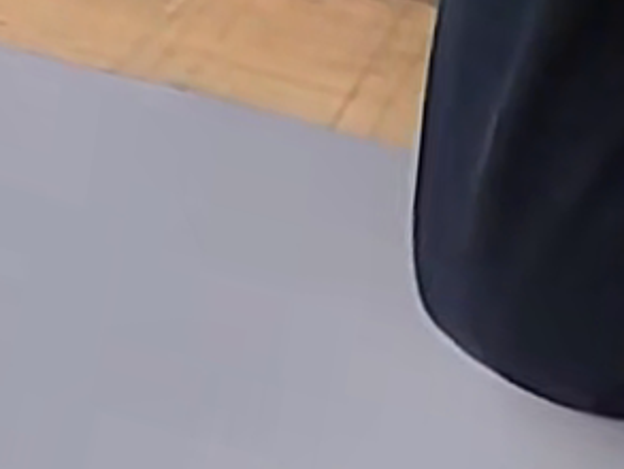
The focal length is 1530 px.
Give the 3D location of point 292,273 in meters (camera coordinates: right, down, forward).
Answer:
(-0.008, 0.017, 0.692)

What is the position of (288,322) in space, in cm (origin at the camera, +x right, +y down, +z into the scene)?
(-1.0, 3.9, 68.6)

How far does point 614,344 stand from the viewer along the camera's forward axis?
0.52 metres

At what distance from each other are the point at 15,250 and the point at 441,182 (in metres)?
0.20

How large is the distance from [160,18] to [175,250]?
0.15 m

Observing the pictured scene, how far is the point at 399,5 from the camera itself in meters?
0.78

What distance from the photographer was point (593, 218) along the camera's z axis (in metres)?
0.50

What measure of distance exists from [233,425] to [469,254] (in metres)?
0.18

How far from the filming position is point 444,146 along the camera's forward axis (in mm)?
538

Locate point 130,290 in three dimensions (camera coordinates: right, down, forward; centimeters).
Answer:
(-7.7, 2.4, 66.8)

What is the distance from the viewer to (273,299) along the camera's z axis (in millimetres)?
687

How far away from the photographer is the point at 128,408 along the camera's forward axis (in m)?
0.65

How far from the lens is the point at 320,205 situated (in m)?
0.71

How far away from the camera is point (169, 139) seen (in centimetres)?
70.8

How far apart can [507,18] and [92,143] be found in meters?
0.26

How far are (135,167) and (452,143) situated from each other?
0.21m

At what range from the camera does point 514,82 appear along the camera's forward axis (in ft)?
1.60
